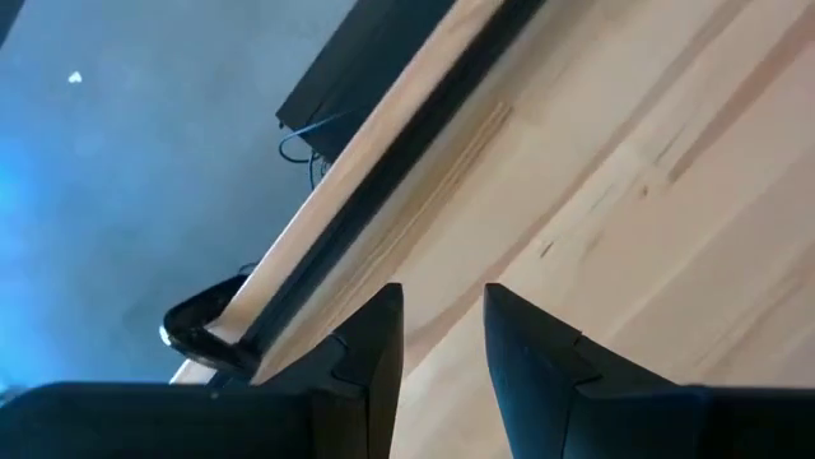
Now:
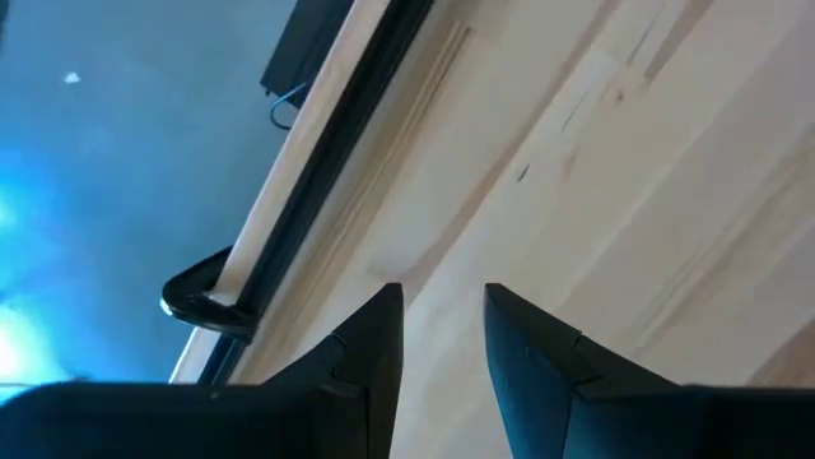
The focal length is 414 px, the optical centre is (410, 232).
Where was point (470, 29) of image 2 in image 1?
[513, 110]
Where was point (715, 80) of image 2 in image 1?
[731, 190]
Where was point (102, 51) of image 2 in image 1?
[111, 57]
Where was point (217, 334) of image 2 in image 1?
[212, 371]
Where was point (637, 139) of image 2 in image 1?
[656, 233]
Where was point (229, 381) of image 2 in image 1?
hidden
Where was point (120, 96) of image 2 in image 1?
[121, 102]
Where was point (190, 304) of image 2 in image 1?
[190, 336]
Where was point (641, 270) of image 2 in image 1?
[648, 358]
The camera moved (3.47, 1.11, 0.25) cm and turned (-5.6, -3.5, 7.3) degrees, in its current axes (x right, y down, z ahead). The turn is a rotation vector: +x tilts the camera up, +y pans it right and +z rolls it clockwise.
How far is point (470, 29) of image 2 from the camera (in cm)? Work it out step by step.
Same point in image 1: (513, 110)
Lens distortion: small
With the camera's turn undone = (513, 110) rotated by (5.6, 3.5, -7.3) degrees = (525, 48)
Parallax in x = 525 - 470 = 55 px
Pixels from centre = 525 - 410 = 115 px
Depth = (focal length * move right - pixels from centre * move ahead) / parallax = (414 * 3.47 - 115 * 0.25) / 55 = (1436.58 - 28.75) / 55 = 1407.83 / 55 = 25.6 cm
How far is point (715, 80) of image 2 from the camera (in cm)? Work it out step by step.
Same point in image 1: (731, 190)
Lens distortion: small
With the camera's turn undone = (731, 190) rotated by (5.6, 3.5, -7.3) degrees = (769, 100)
Parallax in x = 769 - 715 = 54 px
Pixels from centre = 769 - 410 = 359 px
Depth = (focal length * move right - pixels from centre * move ahead) / parallax = (414 * 3.47 - 359 * 0.25) / 54 = (1436.58 - 89.75) / 54 = 1346.83 / 54 = 24.9 cm
